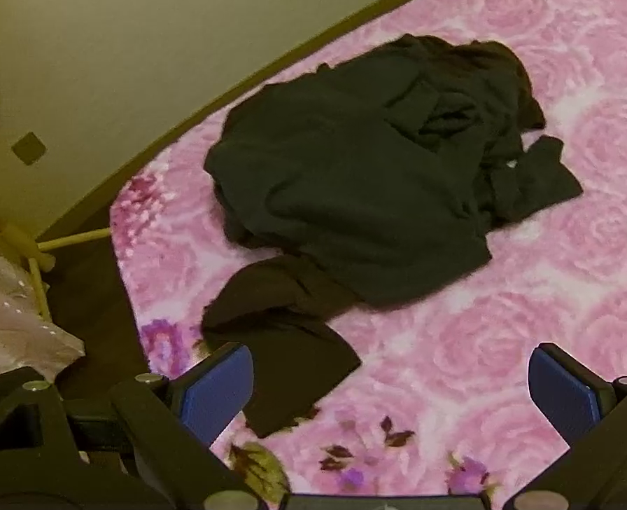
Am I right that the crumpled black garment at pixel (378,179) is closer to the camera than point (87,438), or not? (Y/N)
N
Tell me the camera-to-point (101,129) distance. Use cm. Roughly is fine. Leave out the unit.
161
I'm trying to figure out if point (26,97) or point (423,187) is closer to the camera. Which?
point (423,187)
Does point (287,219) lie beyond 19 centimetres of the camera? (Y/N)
Y
